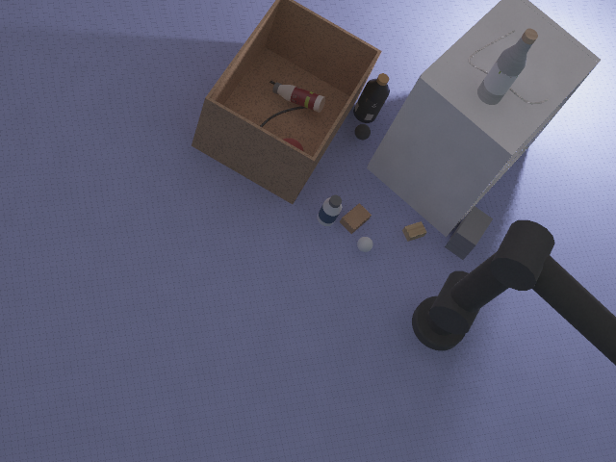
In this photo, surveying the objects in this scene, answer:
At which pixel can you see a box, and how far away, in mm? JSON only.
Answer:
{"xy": [355, 218], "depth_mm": 2681}

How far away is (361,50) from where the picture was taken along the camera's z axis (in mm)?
2722

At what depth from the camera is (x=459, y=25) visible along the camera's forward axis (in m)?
3.106

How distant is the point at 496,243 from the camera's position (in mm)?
2787

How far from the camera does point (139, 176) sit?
2.612 m

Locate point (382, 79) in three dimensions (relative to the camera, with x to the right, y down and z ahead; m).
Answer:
(0.193, -0.393, 2.728)

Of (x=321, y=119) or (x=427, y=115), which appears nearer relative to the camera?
(x=427, y=115)

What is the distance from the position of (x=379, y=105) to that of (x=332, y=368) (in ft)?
2.391

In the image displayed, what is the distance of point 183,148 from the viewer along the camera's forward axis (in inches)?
105.52

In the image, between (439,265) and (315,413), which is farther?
(439,265)

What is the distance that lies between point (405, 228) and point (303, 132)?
1.232 ft

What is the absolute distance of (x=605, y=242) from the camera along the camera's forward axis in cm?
287.9

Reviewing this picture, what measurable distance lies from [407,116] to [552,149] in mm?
625

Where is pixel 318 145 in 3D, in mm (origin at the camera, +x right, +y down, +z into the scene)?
(27, -225, 2783)

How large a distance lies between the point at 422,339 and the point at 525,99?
2.062 feet

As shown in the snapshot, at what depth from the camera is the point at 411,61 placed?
2998 millimetres

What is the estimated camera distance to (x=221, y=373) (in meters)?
2.432

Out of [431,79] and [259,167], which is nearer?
[431,79]

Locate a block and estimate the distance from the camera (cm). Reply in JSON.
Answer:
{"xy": [414, 231], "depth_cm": 271.1}
